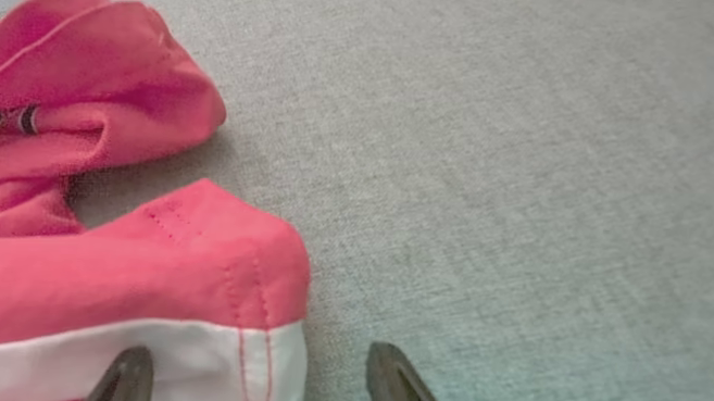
the spot at [217, 391] observed depth:
9.8 cm
distance the spot at [341, 378] to the spot at [115, 257]:
5.4 cm
nearest pick (the spot at [402, 265], the spot at [313, 11]):
The spot at [402, 265]
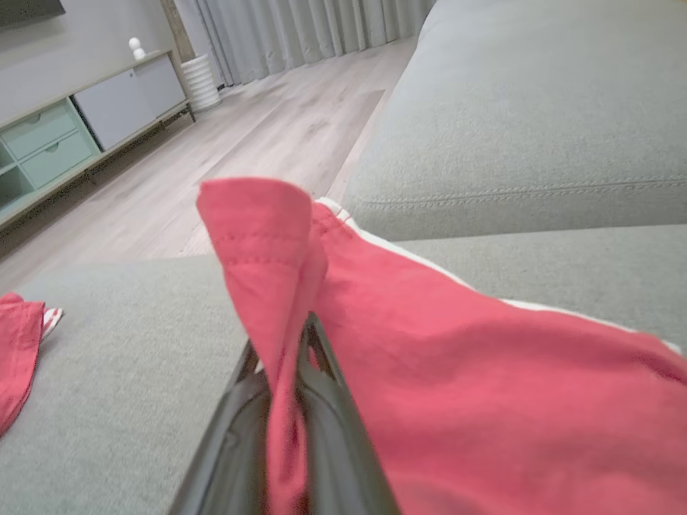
the spot at [164, 5] observed depth:
280.0 cm
distance the spot at [380, 374] to the spot at [198, 169]:
192.8 cm
nearest pick (the spot at [199, 163], the spot at [380, 374]):
The spot at [380, 374]
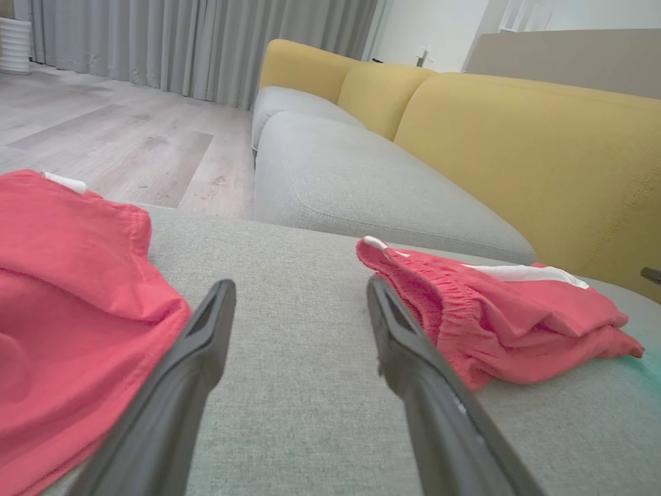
the spot at [6, 126] observed depth:
136.6 cm
distance the spot at [553, 127] to the spot at [486, 333]:
81.7 cm
nearest pick (the spot at [49, 158], the spot at [95, 371]):
The spot at [95, 371]
